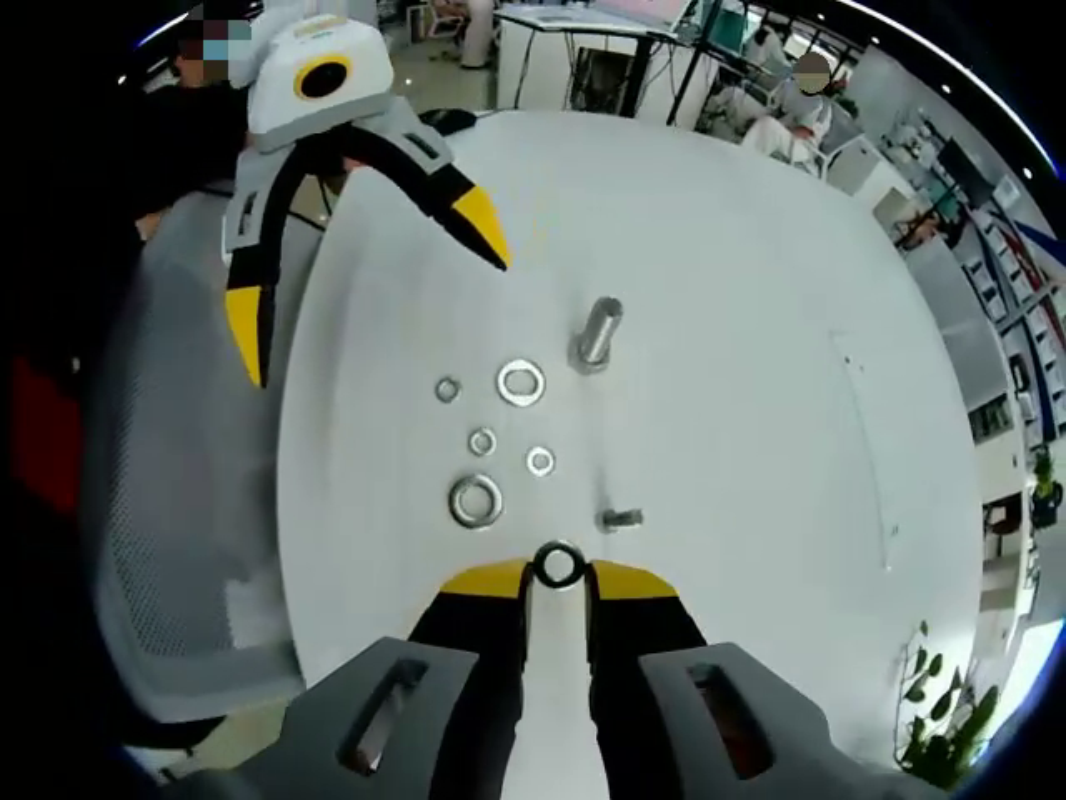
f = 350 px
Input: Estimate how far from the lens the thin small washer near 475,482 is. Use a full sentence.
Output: The camera sees the thin small washer near 475,482 at a depth of 22.5 centimeters.
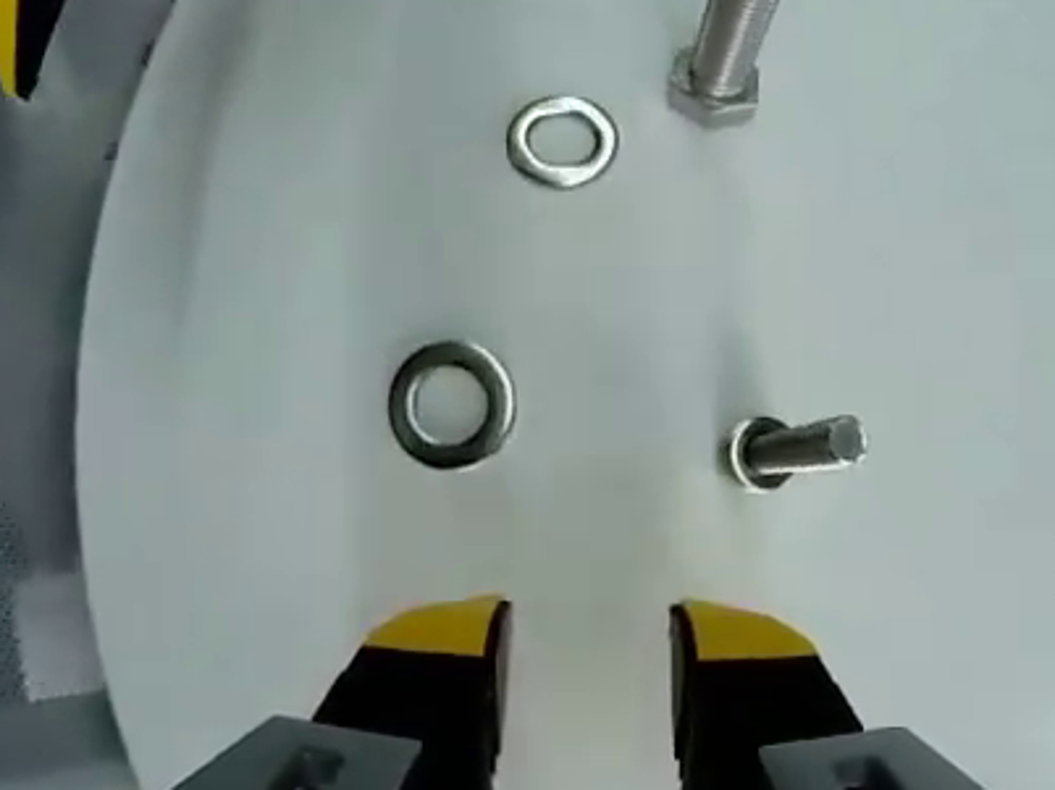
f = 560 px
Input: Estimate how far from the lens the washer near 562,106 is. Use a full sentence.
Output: The camera sees the washer near 562,106 at a depth of 17.0 centimeters.
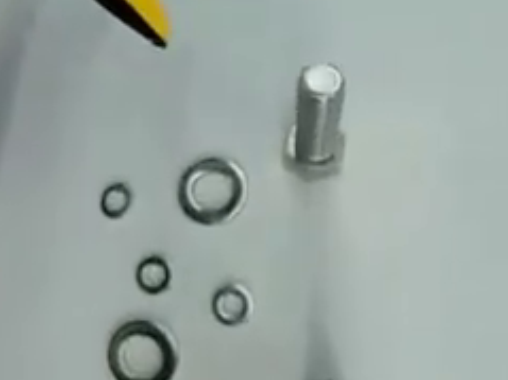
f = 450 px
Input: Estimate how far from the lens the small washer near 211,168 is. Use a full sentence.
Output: The camera sees the small washer near 211,168 at a depth of 22.7 centimeters.
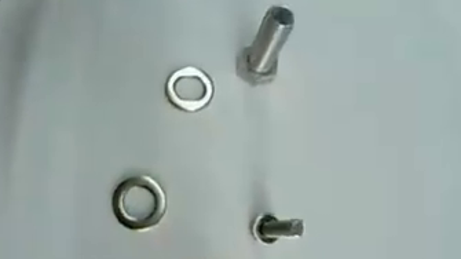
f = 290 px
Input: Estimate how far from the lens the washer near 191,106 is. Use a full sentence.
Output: The camera sees the washer near 191,106 at a depth of 20.6 centimeters.
